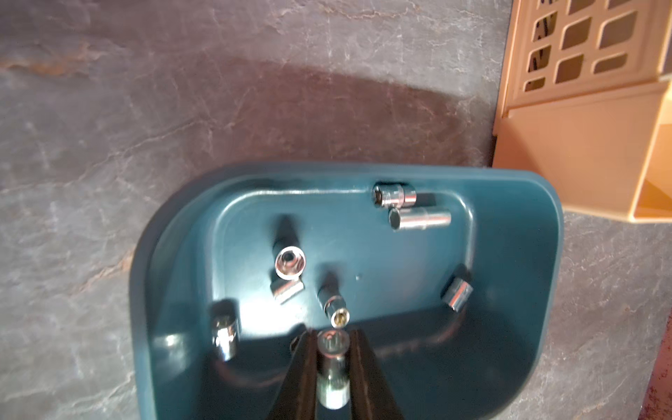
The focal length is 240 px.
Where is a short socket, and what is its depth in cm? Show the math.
Pixel: (397, 196)
Endpoints: (372, 195), (416, 195)
Size in pixels = 416 − 372 = 44 px
Real size ≈ 3.3 cm
Distance = focal length × real size ÷ size in pixels = 240 × 3.3 ÷ 44 = 18.0 cm
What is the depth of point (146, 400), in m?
0.093
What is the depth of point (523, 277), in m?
0.180
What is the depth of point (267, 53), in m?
0.146
